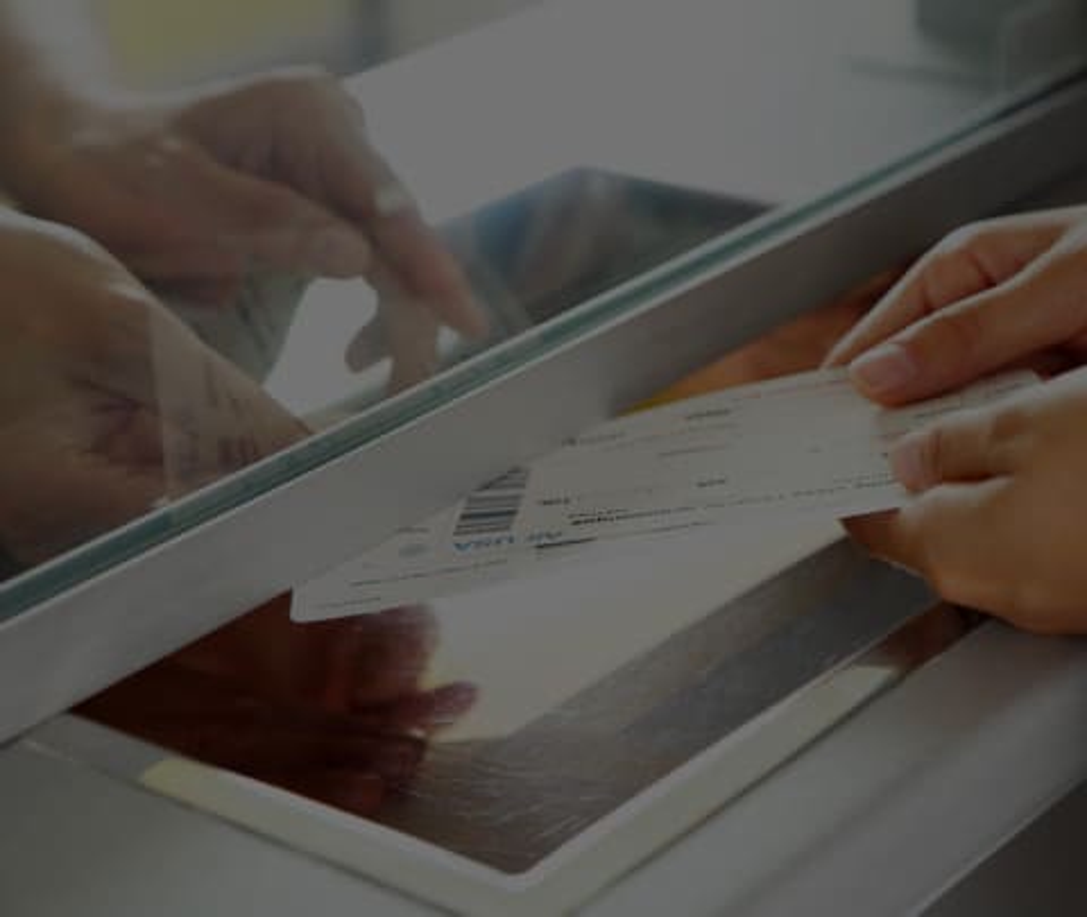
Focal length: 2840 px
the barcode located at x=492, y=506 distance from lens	69 cm
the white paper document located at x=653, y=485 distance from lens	69 cm
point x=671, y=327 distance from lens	75 cm
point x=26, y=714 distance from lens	63 cm
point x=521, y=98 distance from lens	75 cm
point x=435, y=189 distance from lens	72 cm
